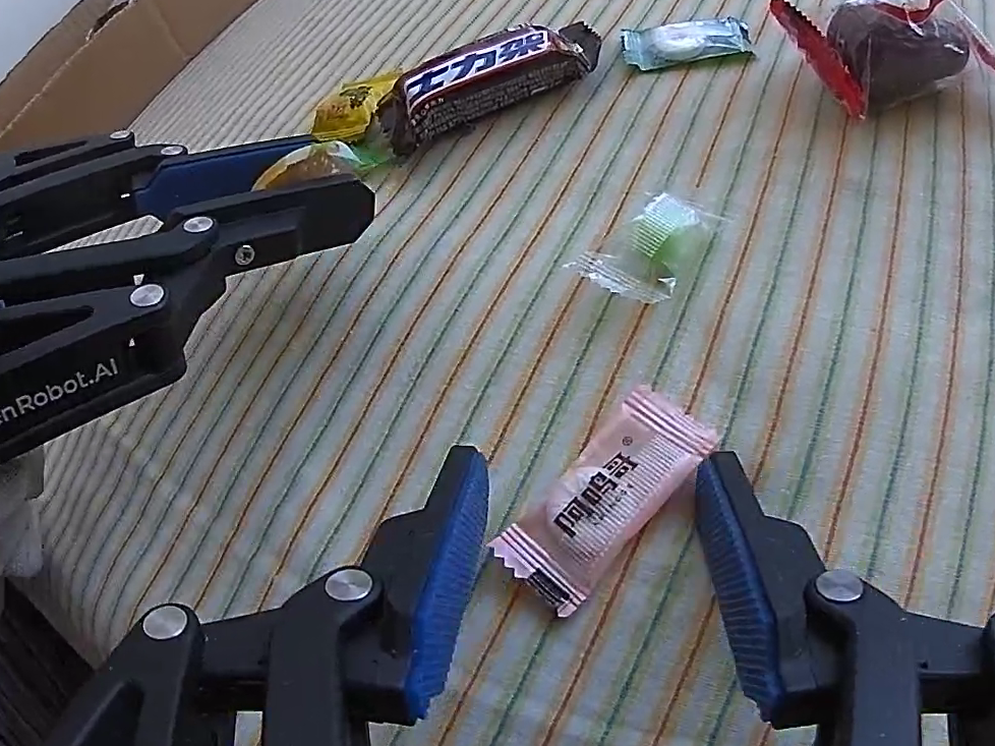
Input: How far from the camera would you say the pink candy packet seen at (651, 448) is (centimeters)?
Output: 12.9cm
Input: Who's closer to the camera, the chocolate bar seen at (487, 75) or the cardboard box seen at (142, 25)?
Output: the chocolate bar
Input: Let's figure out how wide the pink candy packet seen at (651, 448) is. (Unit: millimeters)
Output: 20mm
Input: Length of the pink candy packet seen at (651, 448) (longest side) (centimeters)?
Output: 4.9cm
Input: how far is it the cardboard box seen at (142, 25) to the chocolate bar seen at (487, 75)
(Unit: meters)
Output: 0.257m
